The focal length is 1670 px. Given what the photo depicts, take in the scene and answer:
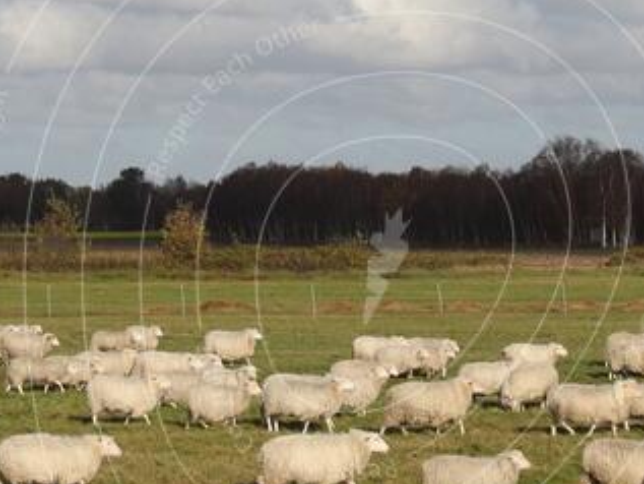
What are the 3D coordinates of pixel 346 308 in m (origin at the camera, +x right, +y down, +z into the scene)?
(1.03, 2.78, 70.27)

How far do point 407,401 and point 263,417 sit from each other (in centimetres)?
361

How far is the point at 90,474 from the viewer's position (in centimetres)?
2515

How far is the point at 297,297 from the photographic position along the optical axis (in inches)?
2950

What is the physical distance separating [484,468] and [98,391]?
11.7m

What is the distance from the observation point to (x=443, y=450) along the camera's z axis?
96.2 feet

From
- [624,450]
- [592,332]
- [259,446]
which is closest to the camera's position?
[624,450]

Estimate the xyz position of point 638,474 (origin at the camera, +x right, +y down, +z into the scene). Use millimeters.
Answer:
(4526, 3320, 23605)

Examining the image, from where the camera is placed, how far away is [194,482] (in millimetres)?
26034

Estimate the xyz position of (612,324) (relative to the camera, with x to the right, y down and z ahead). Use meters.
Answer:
(10.74, 3.04, 61.38)

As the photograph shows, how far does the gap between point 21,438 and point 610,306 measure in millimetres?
47785

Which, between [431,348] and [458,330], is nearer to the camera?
[431,348]

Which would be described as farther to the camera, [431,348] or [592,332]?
[592,332]

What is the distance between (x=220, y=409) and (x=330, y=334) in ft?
82.1

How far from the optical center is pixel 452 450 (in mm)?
29338

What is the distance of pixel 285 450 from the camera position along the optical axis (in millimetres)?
24526

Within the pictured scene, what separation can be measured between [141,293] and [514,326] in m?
21.5

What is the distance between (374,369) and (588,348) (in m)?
16.9

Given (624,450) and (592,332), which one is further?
(592,332)

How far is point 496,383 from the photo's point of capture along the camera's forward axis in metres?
36.1

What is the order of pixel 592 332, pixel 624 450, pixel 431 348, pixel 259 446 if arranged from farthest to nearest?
pixel 592 332, pixel 431 348, pixel 259 446, pixel 624 450

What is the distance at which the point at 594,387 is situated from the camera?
31592 mm

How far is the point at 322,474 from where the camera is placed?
2446 cm
